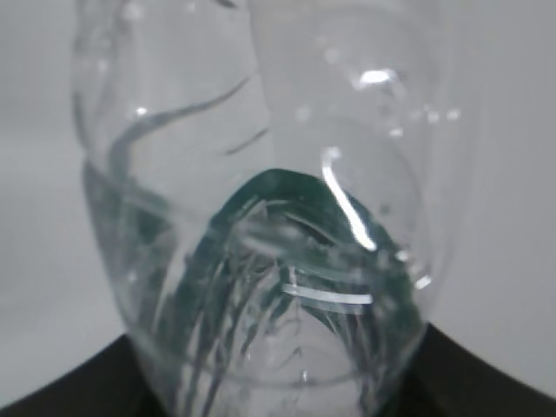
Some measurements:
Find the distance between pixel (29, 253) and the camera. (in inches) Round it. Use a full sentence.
The estimated depth of pixel (29, 253) from the camera is 9 in.
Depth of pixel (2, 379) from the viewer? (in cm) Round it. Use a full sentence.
In camera coordinates, pixel (2, 379) has a depth of 22 cm.
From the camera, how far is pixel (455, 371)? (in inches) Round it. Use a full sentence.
Pixel (455, 371) sits 3 in from the camera.
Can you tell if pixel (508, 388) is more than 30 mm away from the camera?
yes
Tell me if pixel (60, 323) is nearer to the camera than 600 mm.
yes
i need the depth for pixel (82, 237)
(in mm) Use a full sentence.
Pixel (82, 237) lies at roughly 275 mm from the camera.
